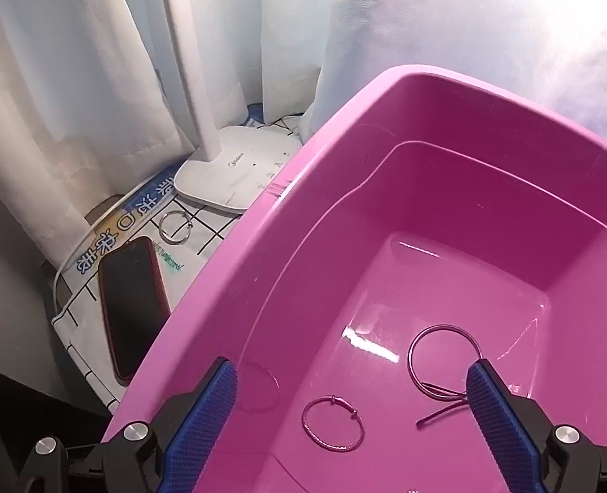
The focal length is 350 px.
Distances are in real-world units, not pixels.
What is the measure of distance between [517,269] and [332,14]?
0.302m

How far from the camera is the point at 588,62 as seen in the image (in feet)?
0.550

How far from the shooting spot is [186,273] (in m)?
0.362

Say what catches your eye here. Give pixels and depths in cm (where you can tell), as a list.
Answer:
- pink plastic tub [466,129]: 24.2 cm
- desk lamp [239,172]: 41.6 cm
- thin gold hoop bangle [333,424]
- dark smartphone [131,305]: 34.0 cm
- larger silver ring bangle [443,359]

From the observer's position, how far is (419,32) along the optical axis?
0.806 ft

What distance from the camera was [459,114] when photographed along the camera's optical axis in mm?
236

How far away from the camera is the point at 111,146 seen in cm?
37.8

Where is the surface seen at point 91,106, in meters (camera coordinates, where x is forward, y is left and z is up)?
(0.323, 0.249, 0.162)

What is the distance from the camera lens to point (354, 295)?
1.054ft

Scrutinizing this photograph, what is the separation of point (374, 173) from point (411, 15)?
14.2cm

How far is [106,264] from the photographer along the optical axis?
1.220 ft

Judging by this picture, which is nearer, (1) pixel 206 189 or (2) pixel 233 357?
(2) pixel 233 357

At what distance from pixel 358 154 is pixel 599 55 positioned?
20.3 centimetres

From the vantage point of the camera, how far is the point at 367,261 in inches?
12.97

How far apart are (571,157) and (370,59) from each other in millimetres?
181

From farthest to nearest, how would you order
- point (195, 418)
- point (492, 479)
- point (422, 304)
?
point (422, 304), point (492, 479), point (195, 418)

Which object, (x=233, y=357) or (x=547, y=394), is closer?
(x=233, y=357)

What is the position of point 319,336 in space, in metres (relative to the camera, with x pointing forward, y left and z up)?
(0.277, -0.012, -0.073)
